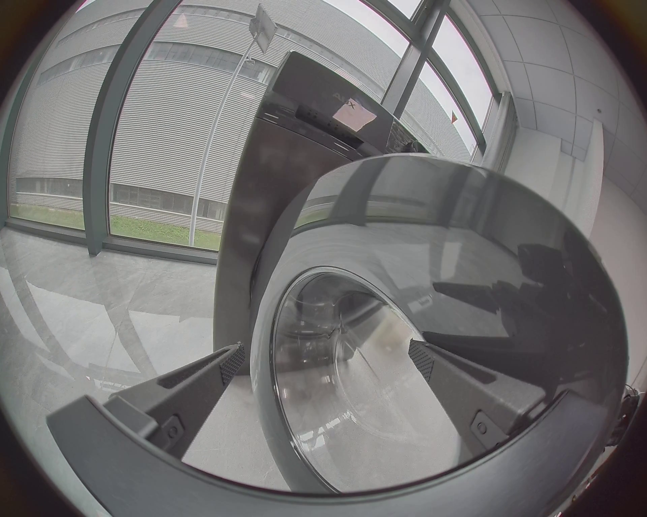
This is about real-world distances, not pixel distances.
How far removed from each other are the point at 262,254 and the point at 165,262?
92.6 cm

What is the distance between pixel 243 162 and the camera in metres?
0.221

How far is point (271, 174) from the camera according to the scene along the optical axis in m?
0.244

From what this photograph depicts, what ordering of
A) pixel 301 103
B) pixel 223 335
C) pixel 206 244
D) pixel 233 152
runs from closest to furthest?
pixel 301 103
pixel 223 335
pixel 233 152
pixel 206 244

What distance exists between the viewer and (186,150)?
2.151ft

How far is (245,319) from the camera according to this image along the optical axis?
1.219 feet

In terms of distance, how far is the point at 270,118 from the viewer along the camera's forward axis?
19.9 centimetres

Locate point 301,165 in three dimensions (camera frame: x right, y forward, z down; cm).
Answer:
(-3.3, 25.3, -14.5)

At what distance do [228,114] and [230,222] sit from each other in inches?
32.75

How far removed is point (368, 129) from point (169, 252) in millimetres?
1125

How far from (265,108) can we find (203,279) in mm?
915

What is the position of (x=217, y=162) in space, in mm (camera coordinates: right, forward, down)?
(-551, 759, -498)

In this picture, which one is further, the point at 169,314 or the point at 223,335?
the point at 169,314

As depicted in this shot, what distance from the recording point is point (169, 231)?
815 mm

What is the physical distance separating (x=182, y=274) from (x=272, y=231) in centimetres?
84.4

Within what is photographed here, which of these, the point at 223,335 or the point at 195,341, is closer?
the point at 223,335

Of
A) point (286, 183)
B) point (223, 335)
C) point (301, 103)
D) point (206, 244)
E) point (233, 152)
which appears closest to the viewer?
point (301, 103)

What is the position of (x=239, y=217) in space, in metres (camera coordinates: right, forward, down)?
(-0.133, 0.260, -0.065)

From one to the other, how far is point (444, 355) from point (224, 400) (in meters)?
0.651

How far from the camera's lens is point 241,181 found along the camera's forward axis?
0.234 meters

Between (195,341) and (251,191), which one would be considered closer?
(251,191)

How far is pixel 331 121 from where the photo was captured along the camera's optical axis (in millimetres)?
223

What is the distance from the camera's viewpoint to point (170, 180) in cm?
69.1
